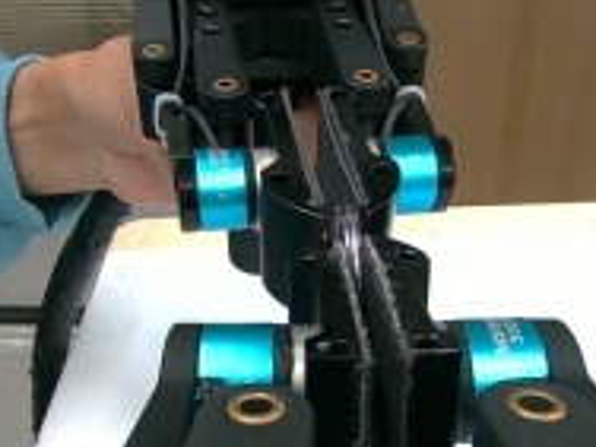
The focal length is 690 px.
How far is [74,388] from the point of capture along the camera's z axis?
0.378 m

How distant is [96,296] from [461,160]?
1646mm

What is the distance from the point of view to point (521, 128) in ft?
6.403

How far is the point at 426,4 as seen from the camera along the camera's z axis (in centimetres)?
177.2

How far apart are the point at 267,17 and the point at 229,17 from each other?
10 mm

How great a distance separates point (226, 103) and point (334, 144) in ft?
0.107

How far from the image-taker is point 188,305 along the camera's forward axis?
0.449 metres

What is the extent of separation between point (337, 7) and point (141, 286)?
1.070ft

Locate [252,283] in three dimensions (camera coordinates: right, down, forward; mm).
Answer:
(-32, 42, 472)

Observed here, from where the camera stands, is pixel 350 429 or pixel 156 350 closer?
pixel 350 429

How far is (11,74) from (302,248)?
209 millimetres

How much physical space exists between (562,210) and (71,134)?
44.9cm

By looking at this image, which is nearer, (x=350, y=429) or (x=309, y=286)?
(x=350, y=429)

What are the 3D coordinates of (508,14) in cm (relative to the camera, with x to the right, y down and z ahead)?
(53.4, -52.9, 180.0)

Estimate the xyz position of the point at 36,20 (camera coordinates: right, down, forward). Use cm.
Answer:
(-78.4, -60.5, 208.7)

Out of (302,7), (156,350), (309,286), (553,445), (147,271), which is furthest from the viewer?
(147,271)

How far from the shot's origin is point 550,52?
6.107ft

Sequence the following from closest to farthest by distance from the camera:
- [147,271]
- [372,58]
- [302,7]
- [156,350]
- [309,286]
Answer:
[309,286] < [372,58] < [302,7] < [156,350] < [147,271]

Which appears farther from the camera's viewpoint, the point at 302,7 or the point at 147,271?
the point at 147,271

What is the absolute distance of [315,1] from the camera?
7.49 inches

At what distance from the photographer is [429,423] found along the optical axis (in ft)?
0.242

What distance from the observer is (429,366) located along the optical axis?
7.2 cm

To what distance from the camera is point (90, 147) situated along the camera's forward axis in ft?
0.882
